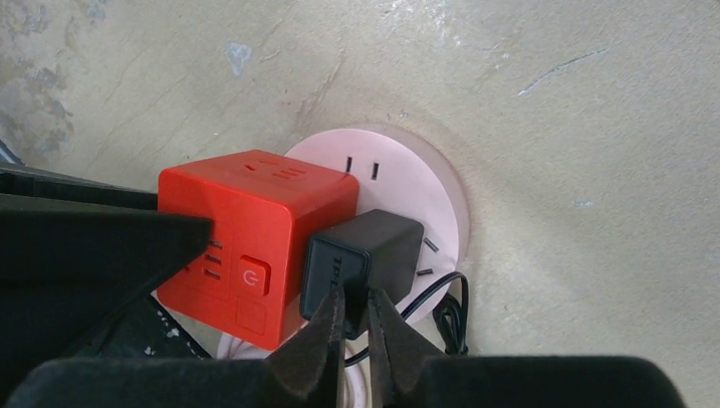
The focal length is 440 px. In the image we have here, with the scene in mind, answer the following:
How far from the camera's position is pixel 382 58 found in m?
0.209

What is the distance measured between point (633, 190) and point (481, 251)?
70 mm

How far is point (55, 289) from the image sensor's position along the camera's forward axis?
12.4 centimetres

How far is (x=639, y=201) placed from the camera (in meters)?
0.182

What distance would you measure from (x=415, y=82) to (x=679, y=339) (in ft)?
0.541

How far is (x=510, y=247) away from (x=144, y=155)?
0.229m

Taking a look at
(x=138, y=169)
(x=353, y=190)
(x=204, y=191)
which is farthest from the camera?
(x=138, y=169)

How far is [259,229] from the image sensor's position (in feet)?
0.488

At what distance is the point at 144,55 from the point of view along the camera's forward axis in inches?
10.32

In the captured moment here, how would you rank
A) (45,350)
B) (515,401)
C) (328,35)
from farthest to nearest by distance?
(328,35) → (45,350) → (515,401)

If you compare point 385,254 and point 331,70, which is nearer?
point 385,254

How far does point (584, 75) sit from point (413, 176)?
8.2 cm

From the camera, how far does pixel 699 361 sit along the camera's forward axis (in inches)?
7.33

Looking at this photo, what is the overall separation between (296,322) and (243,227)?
0.043 metres

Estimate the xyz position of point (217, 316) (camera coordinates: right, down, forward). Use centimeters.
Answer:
(-5.4, 4.3, 16.4)

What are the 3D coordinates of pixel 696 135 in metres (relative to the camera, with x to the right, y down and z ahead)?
(0.133, -0.027, 0.170)

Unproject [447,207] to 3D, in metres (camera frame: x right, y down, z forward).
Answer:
(0.037, 0.002, 0.186)

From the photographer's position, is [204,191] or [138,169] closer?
[204,191]

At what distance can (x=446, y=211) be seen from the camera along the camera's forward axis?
18.7 cm

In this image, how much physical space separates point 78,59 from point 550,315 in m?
0.318

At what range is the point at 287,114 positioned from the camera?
23.5 centimetres

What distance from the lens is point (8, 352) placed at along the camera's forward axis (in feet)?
0.394

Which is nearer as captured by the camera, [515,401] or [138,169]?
[515,401]
